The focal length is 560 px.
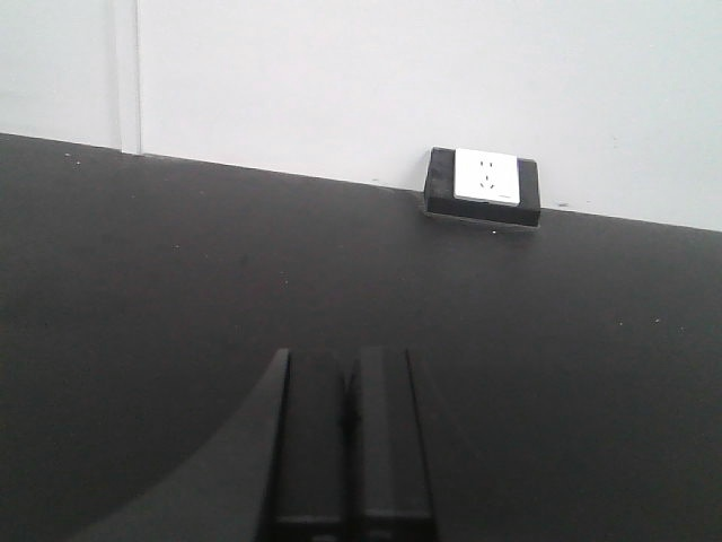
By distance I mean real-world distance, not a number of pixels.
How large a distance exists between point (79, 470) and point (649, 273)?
607 mm

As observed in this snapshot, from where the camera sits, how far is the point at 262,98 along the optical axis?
2.571ft

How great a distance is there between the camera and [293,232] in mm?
634

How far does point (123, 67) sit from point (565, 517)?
2.456 ft

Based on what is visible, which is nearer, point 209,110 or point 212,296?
point 212,296

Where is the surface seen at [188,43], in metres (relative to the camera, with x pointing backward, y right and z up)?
(-0.758, -0.216, 0.273)

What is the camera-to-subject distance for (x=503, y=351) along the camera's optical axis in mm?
463

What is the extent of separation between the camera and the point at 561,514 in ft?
1.040

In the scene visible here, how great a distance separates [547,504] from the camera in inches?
12.71

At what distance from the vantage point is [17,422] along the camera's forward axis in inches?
12.89

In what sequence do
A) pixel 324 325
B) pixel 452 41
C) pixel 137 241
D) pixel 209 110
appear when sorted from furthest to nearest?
pixel 209 110
pixel 452 41
pixel 137 241
pixel 324 325

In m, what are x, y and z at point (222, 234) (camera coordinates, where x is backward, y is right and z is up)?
(-0.603, -0.136, 0.012)

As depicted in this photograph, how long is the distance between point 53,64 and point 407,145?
0.506 m

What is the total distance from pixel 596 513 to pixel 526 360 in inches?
5.76

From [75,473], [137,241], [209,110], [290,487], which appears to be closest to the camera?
[290,487]

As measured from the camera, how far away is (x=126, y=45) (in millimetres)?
765

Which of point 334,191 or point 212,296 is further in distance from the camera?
point 334,191

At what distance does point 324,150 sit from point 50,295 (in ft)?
1.473

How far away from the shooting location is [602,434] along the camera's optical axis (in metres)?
0.383

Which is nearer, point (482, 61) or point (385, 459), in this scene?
point (385, 459)

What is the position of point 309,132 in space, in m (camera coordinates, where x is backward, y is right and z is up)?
(-0.800, -0.056, 0.162)

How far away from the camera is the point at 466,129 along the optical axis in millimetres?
786

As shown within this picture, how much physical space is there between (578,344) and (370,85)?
44.9 centimetres
